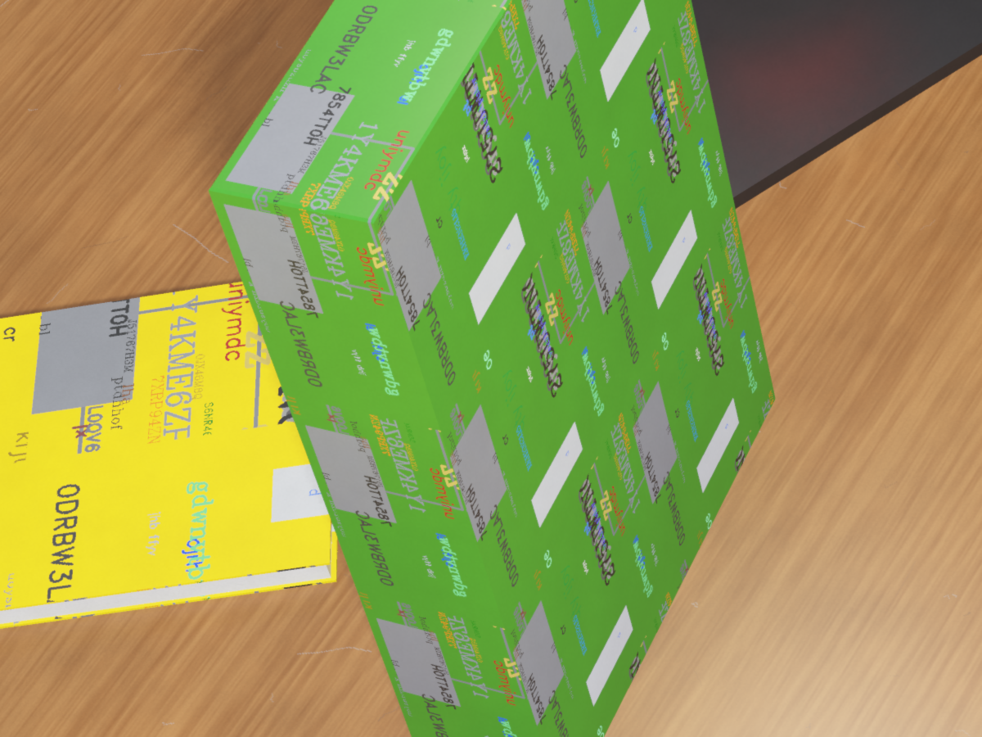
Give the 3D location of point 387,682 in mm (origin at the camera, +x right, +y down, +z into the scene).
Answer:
(-37, 112, 1211)

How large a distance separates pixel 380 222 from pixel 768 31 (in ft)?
1.546

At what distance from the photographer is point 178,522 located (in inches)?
49.86

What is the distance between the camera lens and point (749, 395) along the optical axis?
123.7 cm

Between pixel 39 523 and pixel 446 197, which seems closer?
pixel 446 197

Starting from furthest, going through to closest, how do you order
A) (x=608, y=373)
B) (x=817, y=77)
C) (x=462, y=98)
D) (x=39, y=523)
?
(x=817, y=77)
(x=39, y=523)
(x=608, y=373)
(x=462, y=98)

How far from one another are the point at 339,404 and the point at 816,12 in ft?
1.429

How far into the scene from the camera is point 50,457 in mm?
1302

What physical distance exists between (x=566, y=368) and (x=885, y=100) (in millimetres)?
312

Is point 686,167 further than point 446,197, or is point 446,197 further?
point 686,167

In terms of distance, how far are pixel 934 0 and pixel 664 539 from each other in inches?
12.06

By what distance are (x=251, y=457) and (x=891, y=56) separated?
308 millimetres

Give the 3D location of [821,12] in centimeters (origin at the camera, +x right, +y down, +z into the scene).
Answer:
(13.5, -14.5, 138.8)

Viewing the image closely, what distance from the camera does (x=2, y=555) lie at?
1273 millimetres

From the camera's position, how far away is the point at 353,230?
952 millimetres

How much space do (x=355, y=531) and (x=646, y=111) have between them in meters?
0.165

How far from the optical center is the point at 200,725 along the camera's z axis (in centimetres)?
121.5

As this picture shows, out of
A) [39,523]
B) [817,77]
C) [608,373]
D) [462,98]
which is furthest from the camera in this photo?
[817,77]

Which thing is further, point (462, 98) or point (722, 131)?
point (722, 131)

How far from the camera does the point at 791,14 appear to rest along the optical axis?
139.1cm

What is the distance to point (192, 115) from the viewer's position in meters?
1.433

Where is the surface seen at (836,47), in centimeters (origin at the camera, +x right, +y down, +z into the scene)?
(14.0, -13.0, 137.3)

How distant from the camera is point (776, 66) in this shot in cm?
137.2
